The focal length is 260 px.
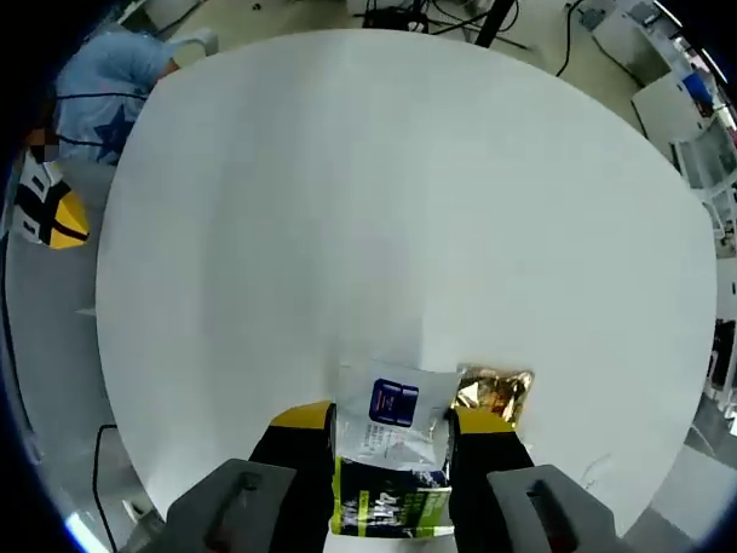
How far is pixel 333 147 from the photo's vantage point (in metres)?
0.16

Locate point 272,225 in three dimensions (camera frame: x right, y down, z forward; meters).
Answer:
(-0.063, -0.034, 0.159)

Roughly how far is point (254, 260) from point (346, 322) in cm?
7.3

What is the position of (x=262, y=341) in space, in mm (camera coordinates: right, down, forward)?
(-71, 42, 156)

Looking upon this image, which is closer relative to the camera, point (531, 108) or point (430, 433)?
point (430, 433)

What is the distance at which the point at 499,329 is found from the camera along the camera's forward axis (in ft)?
0.51

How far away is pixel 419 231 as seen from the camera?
0.16 m

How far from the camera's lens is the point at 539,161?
0.526 ft

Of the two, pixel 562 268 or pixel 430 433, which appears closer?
pixel 430 433

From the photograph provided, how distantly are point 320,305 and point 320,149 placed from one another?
4.20 inches

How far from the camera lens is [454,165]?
0.16 meters

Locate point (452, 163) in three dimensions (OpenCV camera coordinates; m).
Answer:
(0.057, -0.079, 0.160)

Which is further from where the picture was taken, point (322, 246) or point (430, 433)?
point (322, 246)

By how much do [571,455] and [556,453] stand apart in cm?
3.3

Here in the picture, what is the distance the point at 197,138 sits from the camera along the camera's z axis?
0.16m

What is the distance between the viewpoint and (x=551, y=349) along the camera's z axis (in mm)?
154

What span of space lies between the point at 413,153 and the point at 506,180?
0.235ft

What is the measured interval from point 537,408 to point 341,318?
0.17m

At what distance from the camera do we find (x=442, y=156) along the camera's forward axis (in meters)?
0.16

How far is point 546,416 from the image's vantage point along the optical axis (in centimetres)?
15.1

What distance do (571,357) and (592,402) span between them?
0.232 ft
